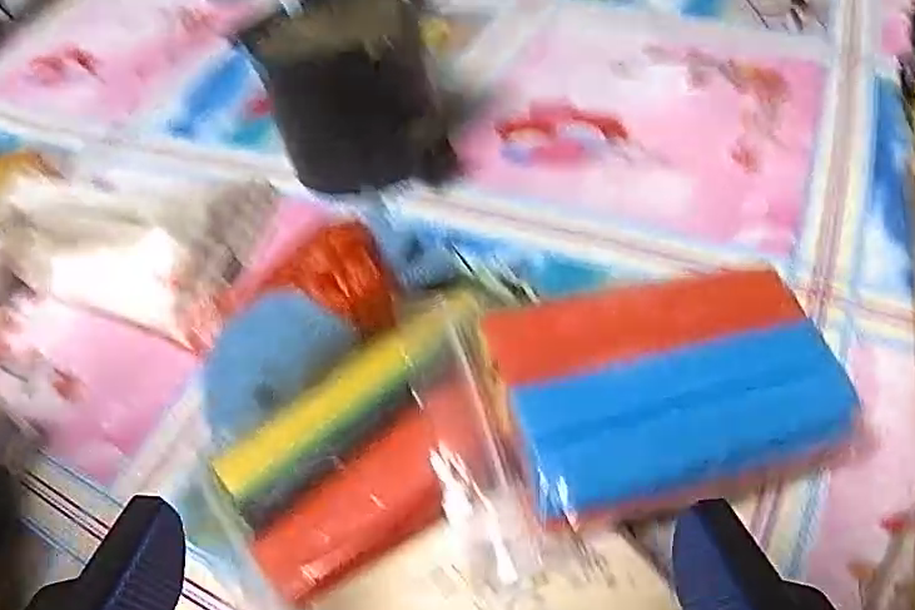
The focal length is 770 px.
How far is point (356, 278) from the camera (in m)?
0.20
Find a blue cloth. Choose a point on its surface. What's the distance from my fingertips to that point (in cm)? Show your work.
Where the fingertips would meet: at (431, 511), depth ≈ 12.9 cm
Blue cloth: at (282, 341), depth ≈ 19.3 cm
Forward = object depth - fingertip depth = 19.3 - 12.9 = 6.4 cm
Right of the fingertips ≈ -3.7 cm
Down from the fingertips ≈ -2.6 cm
Total distance = √(forward² + right² + down²) = √(6.4² + (-3.7)² + (-2.6)²) = 7.8 cm
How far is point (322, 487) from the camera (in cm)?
17.0
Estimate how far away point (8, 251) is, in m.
0.27
